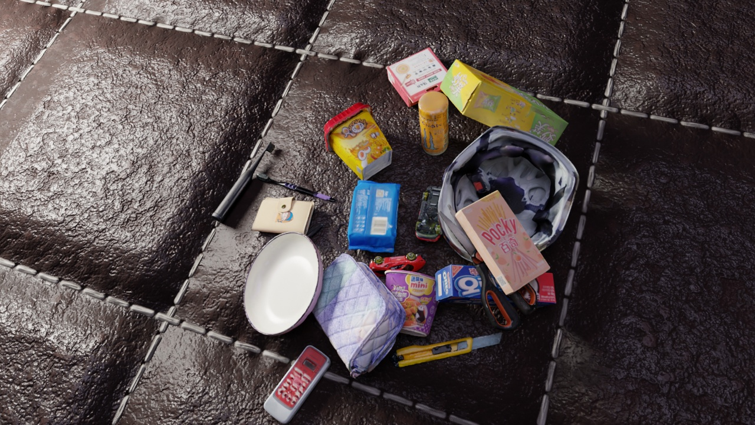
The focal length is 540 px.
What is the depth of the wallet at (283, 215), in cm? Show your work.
Endpoints: (256, 215), (311, 216)
True size ≈ 11.5 cm
Size in the image = √((311 − 256)² + (216 − 215)²) = 55 px
Depth = focal length × true size / size in the image = 540 × 11.5 / 55 = 112.9 cm
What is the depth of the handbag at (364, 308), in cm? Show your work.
Endpoints: (323, 272), (390, 351)
True size ≈ 17.7 cm
Size in the image = √((390 − 323)² + (351 − 272)²) = 104 px
Depth = focal length × true size / size in the image = 540 × 17.7 / 104 = 91.9 cm
